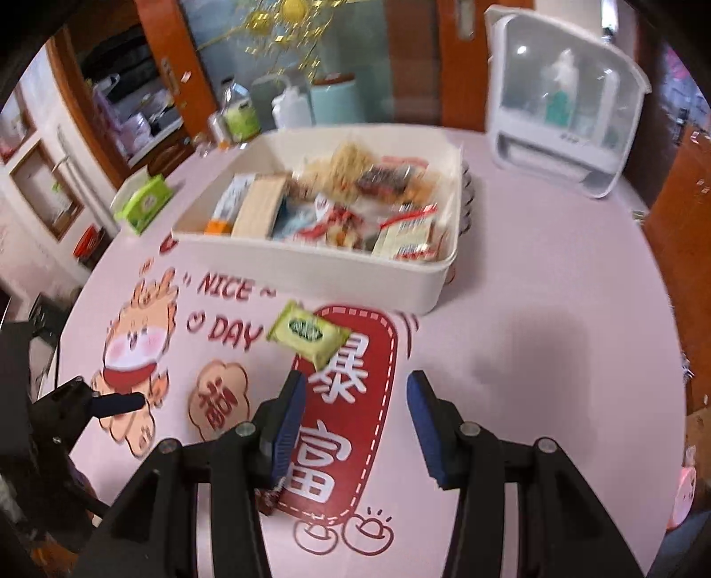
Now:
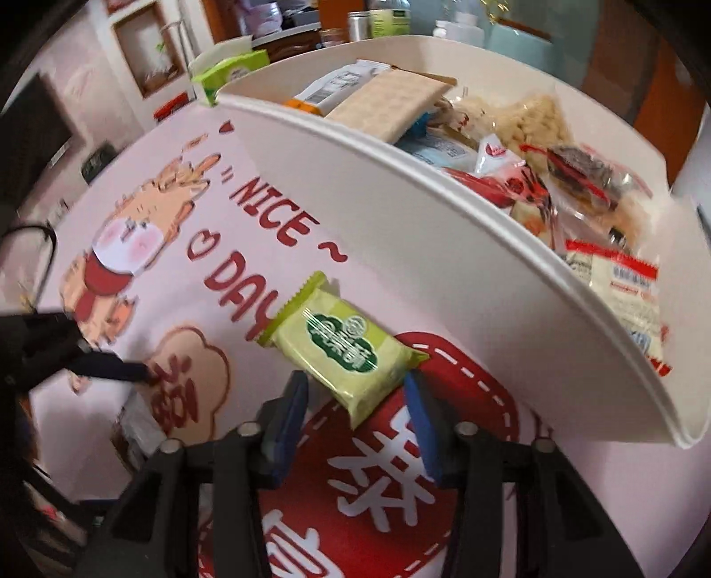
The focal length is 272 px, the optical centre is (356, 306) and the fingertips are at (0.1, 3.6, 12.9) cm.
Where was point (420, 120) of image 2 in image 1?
[282, 204]
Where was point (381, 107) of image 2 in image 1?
[260, 209]
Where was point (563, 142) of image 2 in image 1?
[366, 167]
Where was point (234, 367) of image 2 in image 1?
[246, 367]
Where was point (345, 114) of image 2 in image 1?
[243, 220]
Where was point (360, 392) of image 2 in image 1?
[316, 349]
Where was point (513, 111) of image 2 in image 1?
[330, 167]
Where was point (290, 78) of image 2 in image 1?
[204, 207]
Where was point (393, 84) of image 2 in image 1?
[260, 190]
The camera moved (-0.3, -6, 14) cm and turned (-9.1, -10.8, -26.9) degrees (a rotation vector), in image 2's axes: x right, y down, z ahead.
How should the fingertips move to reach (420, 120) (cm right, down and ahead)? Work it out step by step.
Match in image 1: (282, 204)
Lens distortion: too large to triangulate
Depth ≈ 15.4 cm
Right of the camera ≈ 4.5 cm
Down from the camera ≈ -13.0 cm
From the fingertips = (right, down, depth) − fingertips = (4.5, -13.0, 15.4) − (0.1, 3.6, 12.9) = (4.4, -16.6, 2.5) cm
If I closed now, would that point be between the fingertips? no
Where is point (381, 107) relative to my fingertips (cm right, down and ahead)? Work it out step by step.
Match in image 1: (260, 209)
Lens distortion: too large to triangulate
Depth ≈ 13.7 cm
Right of the camera ≈ 1.6 cm
Down from the camera ≈ -12.4 cm
From the fingertips = (right, down, depth) − fingertips = (1.6, -12.4, 13.7) − (0.1, 3.6, 12.9) = (1.5, -16.0, 0.8) cm
If I closed now, would that point be between the fingertips? no
